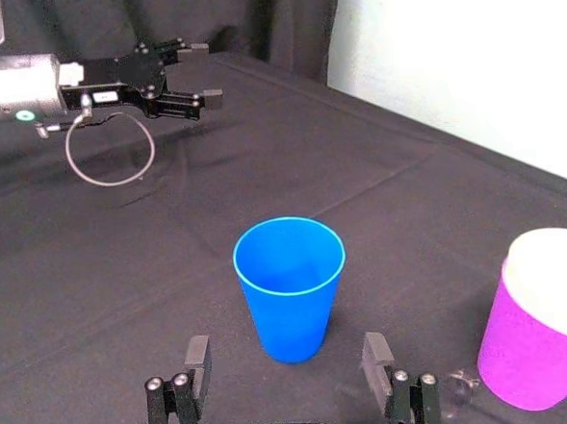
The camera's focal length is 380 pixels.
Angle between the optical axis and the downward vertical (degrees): 52
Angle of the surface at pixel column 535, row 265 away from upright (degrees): 82
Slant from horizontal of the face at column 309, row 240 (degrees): 84
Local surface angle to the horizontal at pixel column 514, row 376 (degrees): 82
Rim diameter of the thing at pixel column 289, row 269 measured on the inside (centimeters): 6.0
